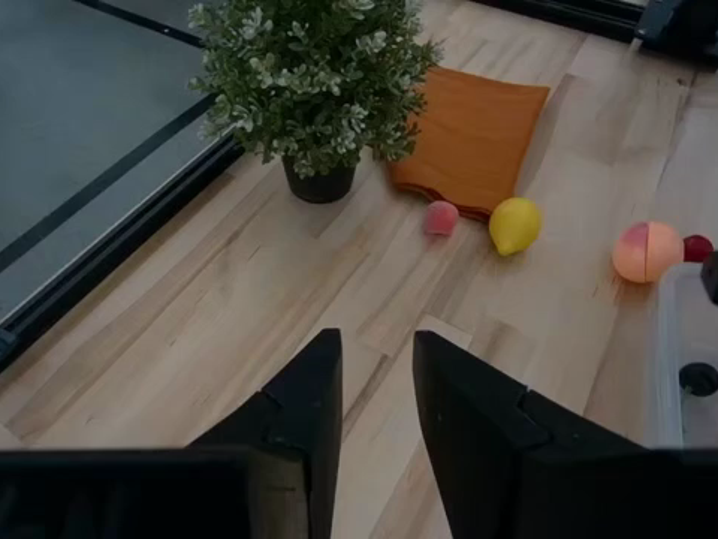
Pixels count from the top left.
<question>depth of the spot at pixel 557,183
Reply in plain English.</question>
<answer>The camera sees the spot at pixel 557,183 at a depth of 19.8 inches.</answer>
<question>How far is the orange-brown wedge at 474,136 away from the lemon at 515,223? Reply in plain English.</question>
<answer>The segment joining the orange-brown wedge at 474,136 and the lemon at 515,223 has a length of 6.1 inches.</answer>
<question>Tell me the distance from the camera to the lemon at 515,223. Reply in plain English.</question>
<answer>The z-distance from the camera to the lemon at 515,223 is 16.7 inches.</answer>
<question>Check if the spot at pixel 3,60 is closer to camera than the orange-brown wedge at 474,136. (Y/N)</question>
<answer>N.</answer>
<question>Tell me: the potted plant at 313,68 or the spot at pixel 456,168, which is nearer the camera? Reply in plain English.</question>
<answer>Comparing the potted plant at 313,68 and the spot at pixel 456,168, the smaller distance from the camera belongs to the potted plant at 313,68.</answer>
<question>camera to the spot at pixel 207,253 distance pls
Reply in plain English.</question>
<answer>Measured from the camera, the spot at pixel 207,253 is 17.1 inches away.</answer>
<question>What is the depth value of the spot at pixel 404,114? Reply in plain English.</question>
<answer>Looking through the camera, the spot at pixel 404,114 is about 14.2 inches away.</answer>
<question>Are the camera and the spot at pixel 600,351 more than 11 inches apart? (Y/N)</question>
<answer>Y.</answer>
